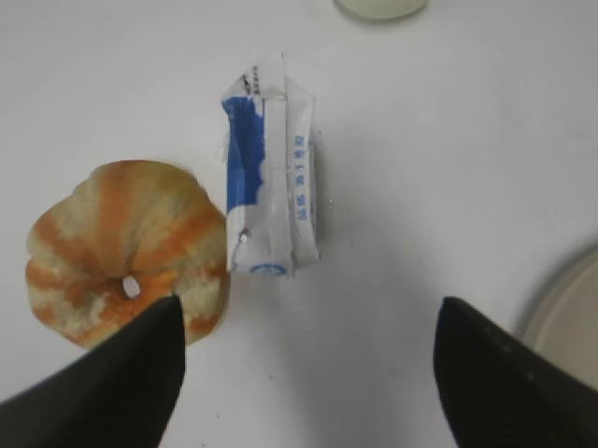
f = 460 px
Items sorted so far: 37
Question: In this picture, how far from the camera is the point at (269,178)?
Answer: The point at (269,178) sits about 158 millimetres away.

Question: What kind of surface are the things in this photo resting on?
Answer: They are resting on a plain, smooth, pale surface.

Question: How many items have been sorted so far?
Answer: 37 items

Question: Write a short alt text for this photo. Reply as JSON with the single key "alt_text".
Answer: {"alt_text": "A blue and white packet beside an orange and cream pumpkin-shaped object on a pale surface, with dark gripper fingers at the bottom edge."}

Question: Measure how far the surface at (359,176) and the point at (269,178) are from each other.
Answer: Around 113 millimetres.

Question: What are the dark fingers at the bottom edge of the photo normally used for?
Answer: Gripping and picking up objects

